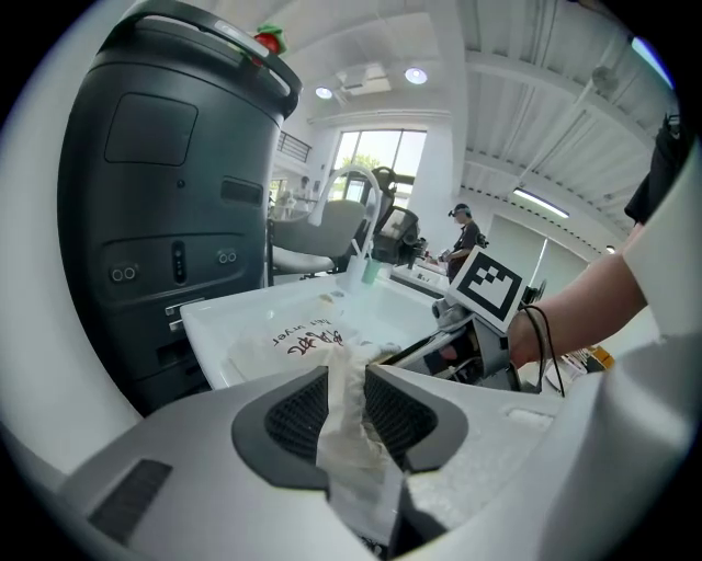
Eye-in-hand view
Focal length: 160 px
What's the z-distance of the spot at pixel column 203, row 239 from the camera? Give it in mm. Leave out the unit. 287
The spot at pixel column 226, row 342 and the spot at pixel column 296, row 309: which of them is farther from the lens? spot at pixel column 296, row 309
Please report the distance between the lens and the spot at pixel column 194, row 305. Give it in mm. Leave out the unit. 226
